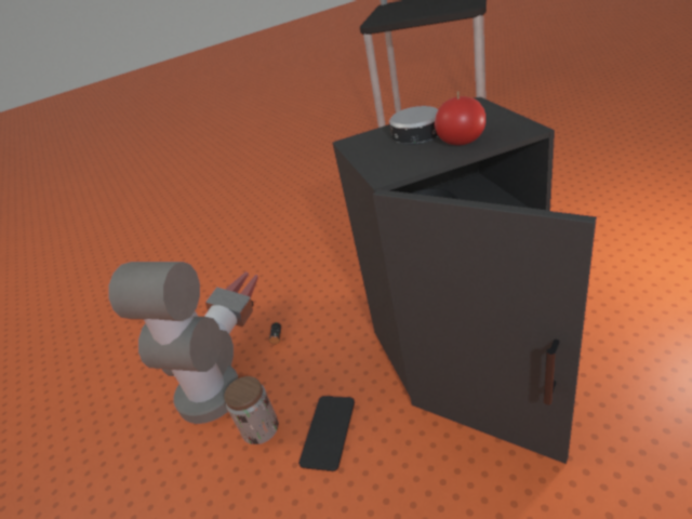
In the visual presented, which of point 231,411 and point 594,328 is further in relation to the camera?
point 594,328

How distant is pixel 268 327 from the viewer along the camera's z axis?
122.4cm

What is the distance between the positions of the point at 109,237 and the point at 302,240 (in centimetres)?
79.0

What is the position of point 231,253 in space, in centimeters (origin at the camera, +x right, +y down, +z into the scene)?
(-36.1, -1.9, 154.6)

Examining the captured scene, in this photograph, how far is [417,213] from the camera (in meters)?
0.659

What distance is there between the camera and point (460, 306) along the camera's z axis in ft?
2.359

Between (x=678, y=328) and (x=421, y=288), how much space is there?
60.9cm

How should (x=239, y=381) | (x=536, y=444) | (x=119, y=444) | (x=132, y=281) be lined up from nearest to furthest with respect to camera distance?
(x=536, y=444), (x=132, y=281), (x=239, y=381), (x=119, y=444)

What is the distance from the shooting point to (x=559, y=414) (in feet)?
2.423

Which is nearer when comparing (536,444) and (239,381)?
(536,444)

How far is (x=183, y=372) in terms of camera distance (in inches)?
38.07

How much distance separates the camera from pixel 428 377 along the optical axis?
866 mm

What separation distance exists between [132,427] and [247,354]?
0.932ft

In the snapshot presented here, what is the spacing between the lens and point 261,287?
136.9 cm

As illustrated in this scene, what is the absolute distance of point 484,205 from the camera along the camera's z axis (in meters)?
0.602

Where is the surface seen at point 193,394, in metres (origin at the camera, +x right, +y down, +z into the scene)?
(-0.315, 0.277, 1.005)

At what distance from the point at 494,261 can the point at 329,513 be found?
1.663 feet

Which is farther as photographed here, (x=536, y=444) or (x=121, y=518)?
(x=121, y=518)

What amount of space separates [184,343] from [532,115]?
1.655 metres

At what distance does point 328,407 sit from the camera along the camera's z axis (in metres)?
0.979

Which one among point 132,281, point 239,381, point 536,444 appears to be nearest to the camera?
point 536,444

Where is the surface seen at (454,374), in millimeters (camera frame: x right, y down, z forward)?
(182, 193, 820)

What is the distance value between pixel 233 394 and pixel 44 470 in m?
0.454
